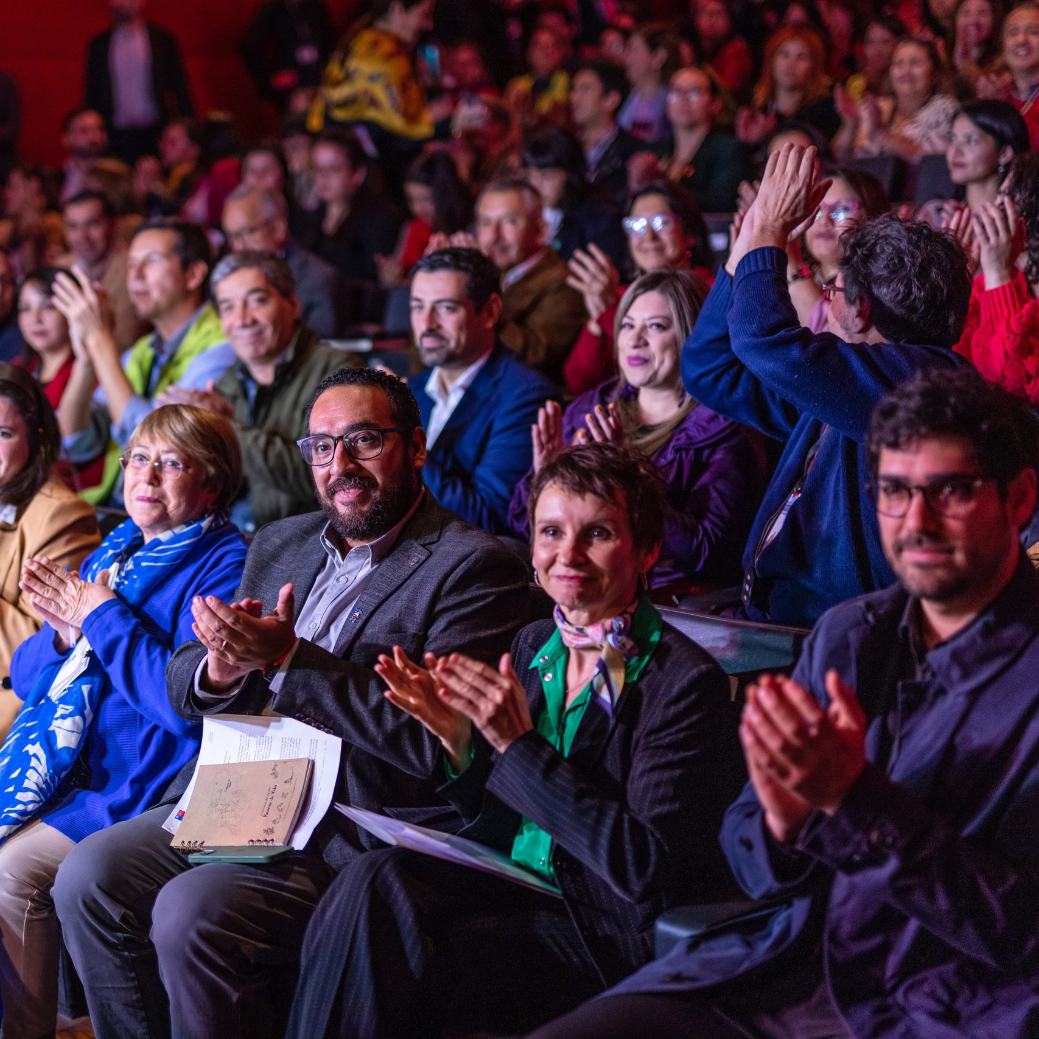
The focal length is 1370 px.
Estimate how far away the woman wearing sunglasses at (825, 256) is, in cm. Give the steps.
Edge pixels: (869, 174), (801, 324)
Actual size ~ 38.0 cm
Apparent size = sqrt((869 - 801)**2 + (324 - 174)**2) = 165 px
Distance from the camera = focal length * actual size / apparent size = 1370 * 38.0 / 165 = 315.5 cm
